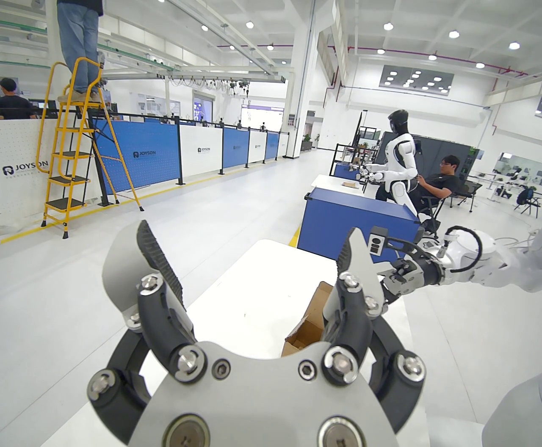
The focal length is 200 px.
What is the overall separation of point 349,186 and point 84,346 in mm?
2744

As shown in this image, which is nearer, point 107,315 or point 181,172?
point 107,315

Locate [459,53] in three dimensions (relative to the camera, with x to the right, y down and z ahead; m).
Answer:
(5.557, -5.004, 5.021)

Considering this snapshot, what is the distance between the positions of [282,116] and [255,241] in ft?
18.738

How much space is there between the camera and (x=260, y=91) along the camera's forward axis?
21.133 ft

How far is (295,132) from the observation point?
6.383 metres

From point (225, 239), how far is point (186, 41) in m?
6.901

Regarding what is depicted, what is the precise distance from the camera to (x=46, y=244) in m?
1.747

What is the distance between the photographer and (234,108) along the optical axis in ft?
21.516

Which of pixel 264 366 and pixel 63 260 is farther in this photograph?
pixel 63 260

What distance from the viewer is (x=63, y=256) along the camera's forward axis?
164.7 cm

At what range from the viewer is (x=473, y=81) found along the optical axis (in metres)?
5.231

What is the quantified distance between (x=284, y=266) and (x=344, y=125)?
25.375 ft

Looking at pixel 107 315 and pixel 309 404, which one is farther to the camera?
pixel 107 315

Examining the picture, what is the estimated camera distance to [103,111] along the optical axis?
6.977 feet

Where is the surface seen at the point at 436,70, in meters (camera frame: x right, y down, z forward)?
(5.167, -4.776, 5.526)

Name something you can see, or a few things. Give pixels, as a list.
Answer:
- carton (311, 321)

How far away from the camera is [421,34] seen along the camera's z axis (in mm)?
4750
